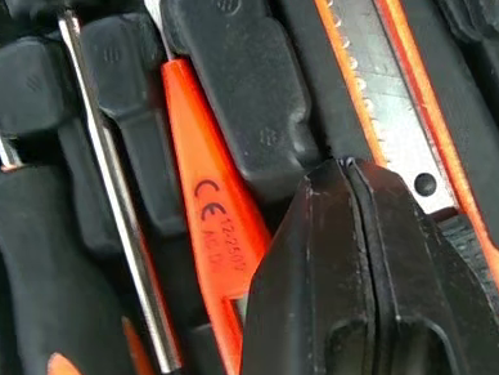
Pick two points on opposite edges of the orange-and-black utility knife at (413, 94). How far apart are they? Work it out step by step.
Actual size ≈ 2.5 cm
Opposite edges: (357, 120), (468, 69)
Apparent size = √((468 - 357)² + (120 - 69)²) = 122 px
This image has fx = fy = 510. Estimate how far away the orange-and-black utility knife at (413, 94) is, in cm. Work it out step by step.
Distance from the camera = focal length · actual size / apparent size = 510 · 2.5 / 122 = 10.5 cm
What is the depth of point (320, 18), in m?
0.108
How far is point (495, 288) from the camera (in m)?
0.104
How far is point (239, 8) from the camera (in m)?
0.106
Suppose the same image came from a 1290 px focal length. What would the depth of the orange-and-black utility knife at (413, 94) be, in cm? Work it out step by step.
Distance from the camera = focal length · actual size / apparent size = 1290 · 2.5 / 122 = 26.4 cm
